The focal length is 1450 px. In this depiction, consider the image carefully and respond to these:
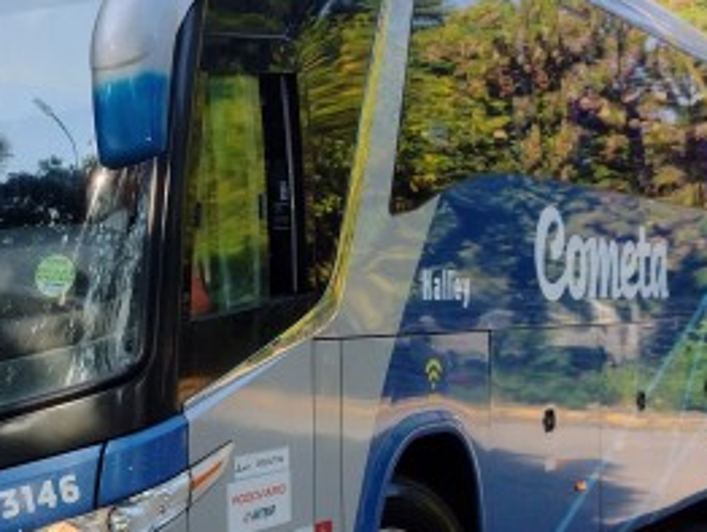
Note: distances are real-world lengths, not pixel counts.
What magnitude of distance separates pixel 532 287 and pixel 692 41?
12.5ft

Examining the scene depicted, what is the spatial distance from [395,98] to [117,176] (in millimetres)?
1613

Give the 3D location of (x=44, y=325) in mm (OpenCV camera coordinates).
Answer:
(-932, 179, 4303)

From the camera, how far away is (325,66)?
17.3 feet

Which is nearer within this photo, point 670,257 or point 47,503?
point 47,503

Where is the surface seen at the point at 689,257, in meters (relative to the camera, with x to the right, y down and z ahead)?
(2.04, -0.04, 9.10)

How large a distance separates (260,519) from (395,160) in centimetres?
163

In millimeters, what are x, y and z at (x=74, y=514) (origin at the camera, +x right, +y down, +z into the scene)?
(-814, 725, 4147)

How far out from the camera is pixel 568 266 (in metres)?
7.29

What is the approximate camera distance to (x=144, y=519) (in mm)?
4239

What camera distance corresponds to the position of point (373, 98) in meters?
5.55

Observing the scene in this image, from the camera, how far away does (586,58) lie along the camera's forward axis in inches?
314

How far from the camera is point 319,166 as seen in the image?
5.18m

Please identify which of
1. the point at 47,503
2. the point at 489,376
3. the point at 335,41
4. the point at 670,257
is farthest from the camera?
the point at 670,257

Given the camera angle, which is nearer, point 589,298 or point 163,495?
point 163,495

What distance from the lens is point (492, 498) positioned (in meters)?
6.37

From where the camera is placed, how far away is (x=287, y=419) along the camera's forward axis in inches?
193

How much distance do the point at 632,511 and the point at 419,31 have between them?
3.35 metres

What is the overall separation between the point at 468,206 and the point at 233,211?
5.85ft

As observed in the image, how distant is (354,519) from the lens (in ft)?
17.2

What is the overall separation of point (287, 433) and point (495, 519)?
1.83 metres

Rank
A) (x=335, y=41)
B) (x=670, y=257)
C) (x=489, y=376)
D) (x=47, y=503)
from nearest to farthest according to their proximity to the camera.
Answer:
1. (x=47, y=503)
2. (x=335, y=41)
3. (x=489, y=376)
4. (x=670, y=257)

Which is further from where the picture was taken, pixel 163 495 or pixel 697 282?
pixel 697 282
